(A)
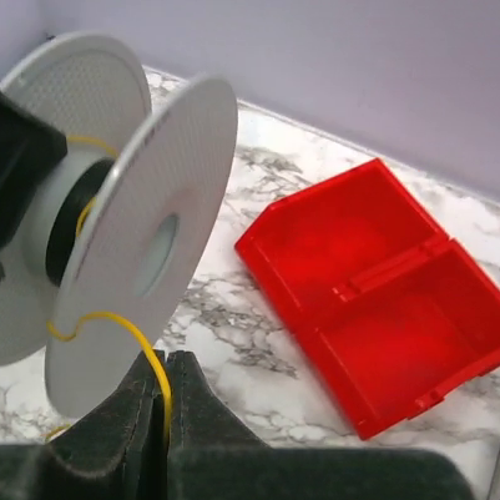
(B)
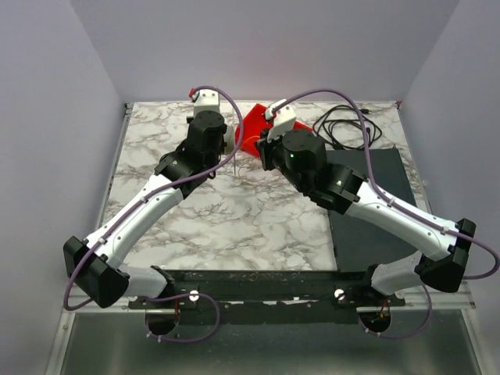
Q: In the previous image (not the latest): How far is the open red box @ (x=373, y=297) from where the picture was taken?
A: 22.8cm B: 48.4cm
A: B
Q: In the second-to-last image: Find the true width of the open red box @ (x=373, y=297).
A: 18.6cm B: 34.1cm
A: A
